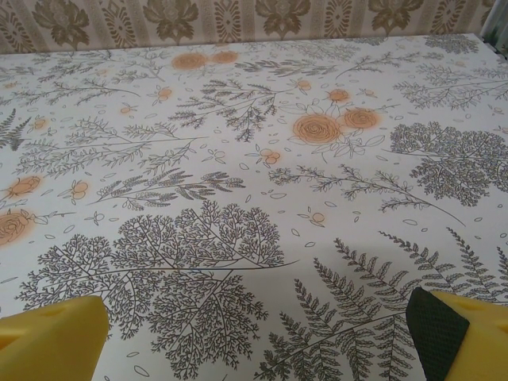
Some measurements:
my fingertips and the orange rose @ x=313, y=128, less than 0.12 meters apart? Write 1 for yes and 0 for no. 0
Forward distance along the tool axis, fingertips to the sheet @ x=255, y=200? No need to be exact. 5 inches.
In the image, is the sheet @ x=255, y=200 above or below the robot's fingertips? The sheet @ x=255, y=200 appears above the robot's fingertips in the image.
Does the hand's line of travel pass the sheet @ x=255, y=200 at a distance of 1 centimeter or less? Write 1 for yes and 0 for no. 0
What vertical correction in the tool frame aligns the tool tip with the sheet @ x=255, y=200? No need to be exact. 1 inch down.
